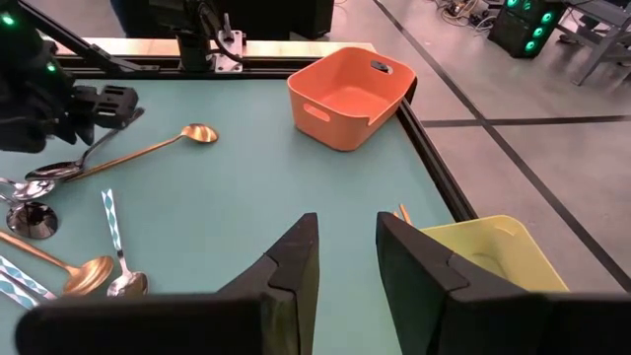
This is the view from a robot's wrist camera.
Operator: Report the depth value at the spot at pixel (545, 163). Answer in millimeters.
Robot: ~1765 mm.
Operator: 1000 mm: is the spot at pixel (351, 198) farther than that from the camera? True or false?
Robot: False.
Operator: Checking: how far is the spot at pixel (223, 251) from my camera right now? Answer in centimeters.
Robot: ~36 cm.
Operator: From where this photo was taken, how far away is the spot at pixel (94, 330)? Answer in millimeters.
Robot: ~36 mm.
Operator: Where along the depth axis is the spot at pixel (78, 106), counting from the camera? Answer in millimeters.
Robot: ~366 mm.
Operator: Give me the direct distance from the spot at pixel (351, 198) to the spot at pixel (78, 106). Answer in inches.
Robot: ~14 in.
